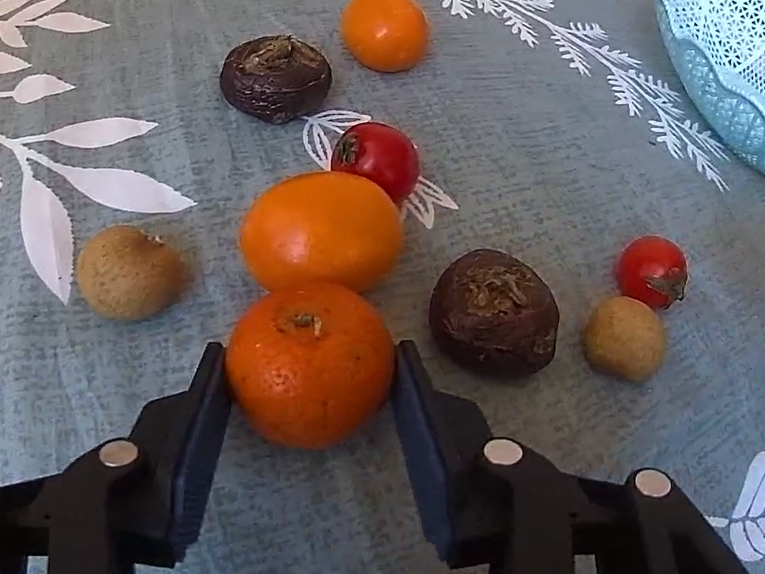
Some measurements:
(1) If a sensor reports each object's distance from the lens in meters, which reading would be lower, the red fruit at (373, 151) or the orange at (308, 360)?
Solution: the orange
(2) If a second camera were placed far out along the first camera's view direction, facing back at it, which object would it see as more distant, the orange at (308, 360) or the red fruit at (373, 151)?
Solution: the orange
